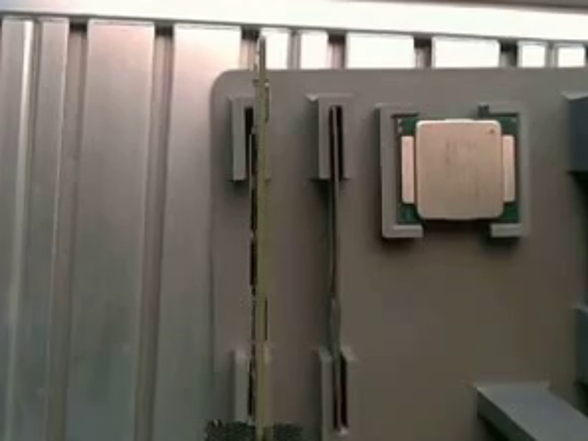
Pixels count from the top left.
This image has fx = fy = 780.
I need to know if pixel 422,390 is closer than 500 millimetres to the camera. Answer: yes
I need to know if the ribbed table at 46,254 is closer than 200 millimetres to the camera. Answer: no
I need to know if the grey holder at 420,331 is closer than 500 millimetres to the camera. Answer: yes
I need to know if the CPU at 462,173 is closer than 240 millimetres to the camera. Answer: no
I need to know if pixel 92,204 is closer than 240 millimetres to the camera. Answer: no
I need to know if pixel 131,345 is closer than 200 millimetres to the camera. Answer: no
